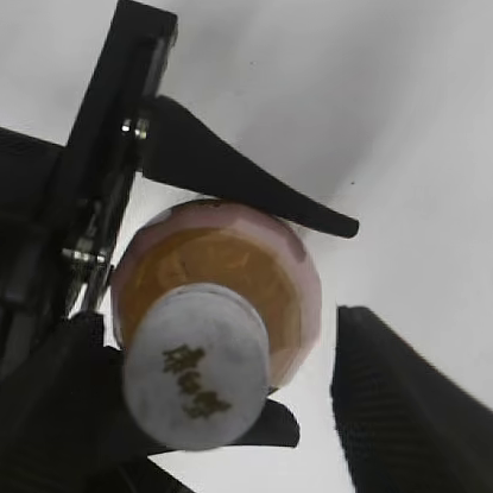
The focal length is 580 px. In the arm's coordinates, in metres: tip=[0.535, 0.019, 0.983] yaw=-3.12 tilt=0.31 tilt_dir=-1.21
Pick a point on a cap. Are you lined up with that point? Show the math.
Cap: at (196, 371)
Spot straight below the gripper: (220, 352)
Gap right in the image ≈ -0.003 m
Gap up in the image ≈ 0.001 m
Image right, in the arm's axes = (cos(yaw), sin(yaw)) = (cos(-3.12), sin(-3.12)) = (-1.000, -0.022)
Image up, in the arm's axes = (-sin(yaw), cos(yaw)) = (0.022, -1.000)
Move = gap right × image right + gap up × image up = -0.003 × (-1.000, -0.022) + 0.001 × (0.022, -1.000) = (0.003, -0.001) m
Goal = tip + move = (0.535, 0.019) + (0.003, -0.001) = (0.538, 0.018) m
Length of the move = √(0.003² + (-0.001)²) = 0.003 m
Lined up (within 0.02 m)? 0.003 < 0.02, so yes
